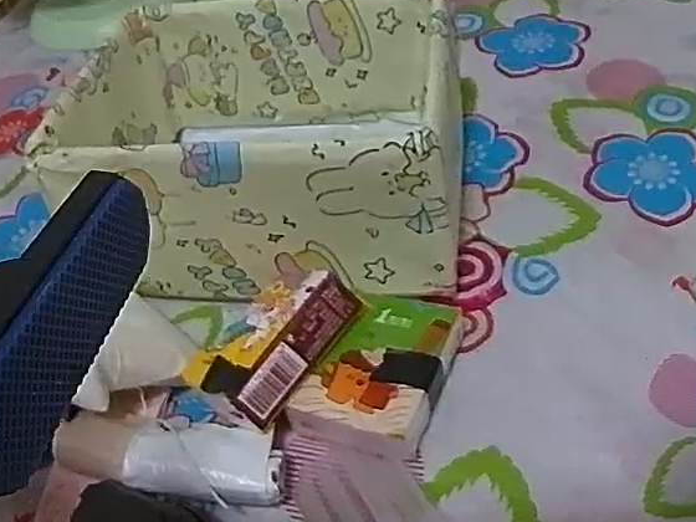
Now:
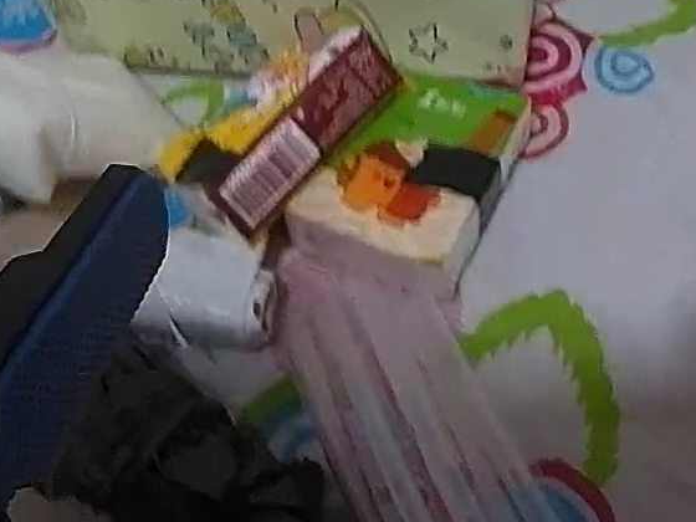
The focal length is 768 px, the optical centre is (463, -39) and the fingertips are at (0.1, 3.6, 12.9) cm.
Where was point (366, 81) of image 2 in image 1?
[336, 309]
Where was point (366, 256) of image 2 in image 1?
[347, 434]
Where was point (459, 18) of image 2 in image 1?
[401, 252]
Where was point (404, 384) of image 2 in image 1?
[385, 519]
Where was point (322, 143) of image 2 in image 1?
[308, 357]
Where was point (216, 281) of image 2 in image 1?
[242, 460]
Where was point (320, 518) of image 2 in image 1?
out of view
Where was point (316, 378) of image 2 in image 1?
[322, 520]
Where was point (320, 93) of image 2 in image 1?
[303, 322]
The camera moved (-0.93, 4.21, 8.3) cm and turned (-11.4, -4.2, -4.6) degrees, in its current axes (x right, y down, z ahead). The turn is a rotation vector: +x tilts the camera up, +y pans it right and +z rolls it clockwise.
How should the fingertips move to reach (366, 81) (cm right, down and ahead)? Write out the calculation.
In image 1: (336, 309)
Lens distortion: too large to triangulate
Depth by eye: about 23.0 cm
Right of the camera = (x - centre x) * depth / focal length = (366 - 463) * 23.0 / 768 = -2.9 cm
Down from the camera = (y - centre y) * depth / focal length = (81 - (-39)) * 23.0 / 768 = 3.6 cm
From the fingertips = (right, down, depth) - fingertips = (-2.9, 3.6, 23.0) - (0.1, 3.6, 12.9) = (-3.0, 0.0, 10.1) cm
If I closed now, would that point be between the fingertips? no
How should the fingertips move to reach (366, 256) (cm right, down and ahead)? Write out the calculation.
In image 1: (347, 434)
Lens distortion: too large to triangulate
Depth by eye: about 20.6 cm
Right of the camera: about -2.8 cm
Down from the camera: about 8.4 cm
From the fingertips = (right, down, depth) - fingertips = (-2.8, 8.4, 20.6) - (0.1, 3.6, 12.9) = (-2.9, 4.8, 7.7) cm
If I closed now, would that point be between the fingertips? no
